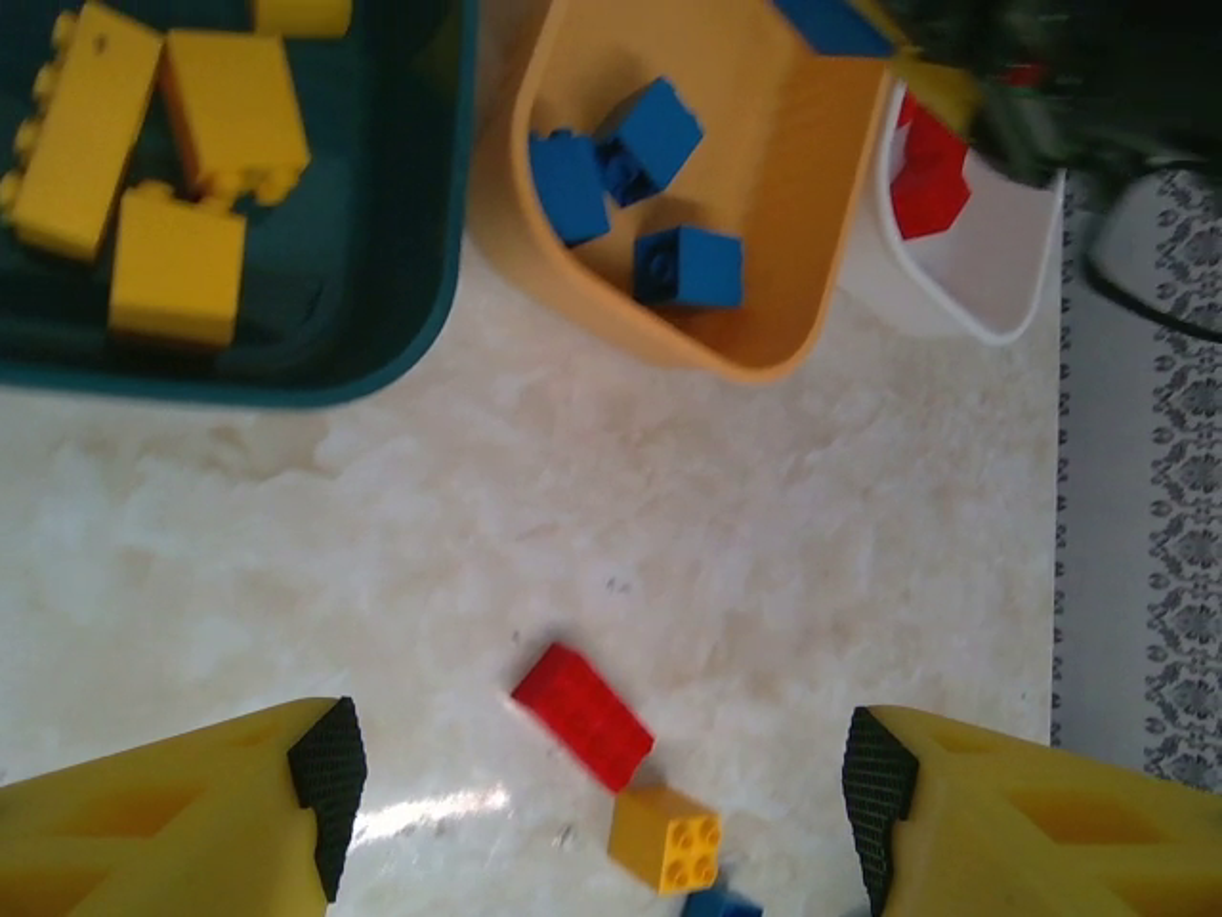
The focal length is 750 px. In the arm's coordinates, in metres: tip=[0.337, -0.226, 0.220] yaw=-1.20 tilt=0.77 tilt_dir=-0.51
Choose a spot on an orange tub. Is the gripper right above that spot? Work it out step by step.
Orange tub: pixel (787, 113)
Spot straight below the gripper: (245, 564)
Error right in the image ≈ 0.256 m
Error up in the image ≈ 0.219 m
Image right, in the arm's axes = (cos(yaw), sin(yaw)) = (cos(-1.20), sin(-1.20)) = (0.362, -0.932)
Image up, in the arm's axes = (-sin(yaw), cos(yaw)) = (0.932, 0.362)
Move = error right × image right + error up × image up = 0.256 × (0.362, -0.932) + 0.219 × (0.932, 0.362) = (0.297, -0.159) m
New position = tip + move = (0.337, -0.226) + (0.297, -0.159) = (0.634, -0.385) m
Length of the move = √(0.297² + (-0.159)²) = 0.337 m
Lined up (within 0.02 m)? 0.337 ≥ 0.02, so no
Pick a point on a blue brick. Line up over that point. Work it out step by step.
Blue brick: pixel (652, 134)
Spot straight below the gripper: (245, 564)
Error right in the image ≈ 0.147 m
Error up in the image ≈ 0.172 m
Image right, in the arm's axes = (cos(yaw), sin(yaw)) = (cos(-1.20), sin(-1.20)) = (0.362, -0.932)
Image up, in the arm's axes = (-sin(yaw), cos(yaw)) = (0.932, 0.362)
Move = error right × image right + error up × image up = 0.147 × (0.362, -0.932) + 0.172 × (0.932, 0.362) = (0.214, -0.075) m
New position = tip + move = (0.337, -0.226) + (0.214, -0.075) = (0.551, -0.301) m
Length of the move = √(0.214² + (-0.075)²) = 0.227 m
Lined up to begin with (within 0.02 m)? 0.227 ≥ 0.02, so no
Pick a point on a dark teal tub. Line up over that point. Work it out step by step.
Dark teal tub: pixel (350, 272)
Spot straight below the gripper: (245, 564)
Error right in the image ≈ 0.033 m
Error up in the image ≈ 0.104 m
Image right, in the arm's axes = (cos(yaw), sin(yaw)) = (cos(-1.20), sin(-1.20)) = (0.362, -0.932)
Image up, in the arm's axes = (-sin(yaw), cos(yaw)) = (0.932, 0.362)
Move = error right × image right + error up × image up = 0.033 × (0.362, -0.932) + 0.104 × (0.932, 0.362) = (0.109, 0.007) m
New position = tip + move = (0.337, -0.226) + (0.109, 0.007) = (0.446, -0.219) m
Length of the move = √(0.109² + 0.007²) = 0.109 m
Lined up to begin with (within 0.02 m)? 0.109 ≥ 0.02, so no
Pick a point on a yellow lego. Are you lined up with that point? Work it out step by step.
Yellow lego: pixel (96, 90)
Spot straight below the gripper: (245, 564)
Error right in the image ≈ -0.046 m
Error up in the image ≈ 0.136 m
Image right, in the arm's axes = (cos(yaw), sin(yaw)) = (cos(-1.20), sin(-1.20)) = (0.362, -0.932)
Image up, in the arm's axes = (-sin(yaw), cos(yaw)) = (0.932, 0.362)
Move = error right × image right + error up × image up = -0.046 × (0.362, -0.932) + 0.136 × (0.932, 0.362) = (0.110, 0.092) m
New position = tip + move = (0.337, -0.226) + (0.110, 0.092) = (0.447, -0.134) m
Length of the move = √(0.110² + 0.092²) = 0.143 m
Lined up (within 0.02 m)? 0.143 ≥ 0.02, so no
